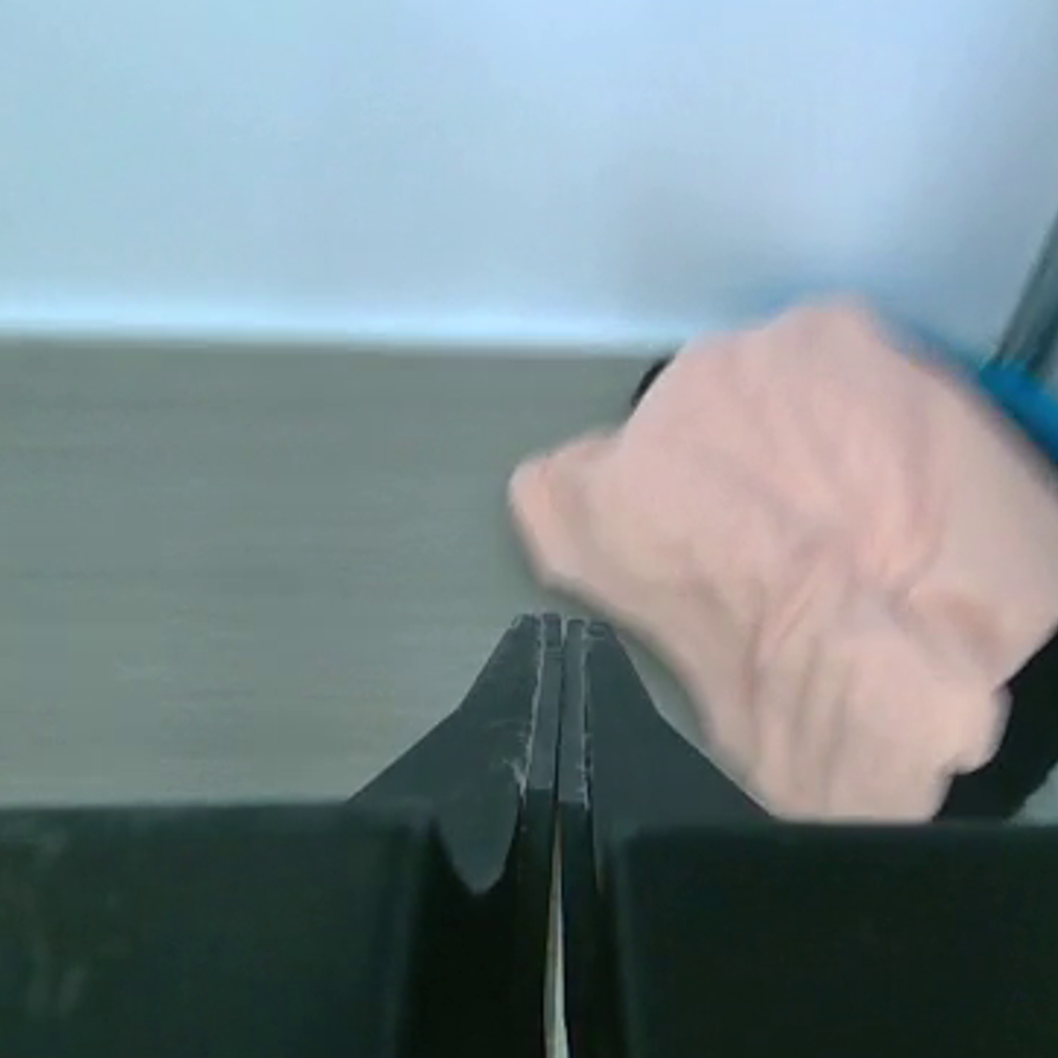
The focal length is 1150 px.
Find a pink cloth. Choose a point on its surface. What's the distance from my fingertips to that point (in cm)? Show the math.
Where the fingertips would meet: at (564, 648), depth ≈ 14.9 cm
Pink cloth: at (811, 518), depth ≈ 53.7 cm
Ahead = object depth - fingertip depth = 53.7 - 14.9 = 38.8 cm
Right of the fingertips ≈ 10.8 cm
Down from the fingertips ≈ -1.4 cm
Total distance = √(ahead² + right² + down²) = √(38.8² + 10.8² + (-1.4)²) = 40.3 cm
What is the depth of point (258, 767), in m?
0.544
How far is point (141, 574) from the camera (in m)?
0.605
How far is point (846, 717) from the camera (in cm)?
49.1
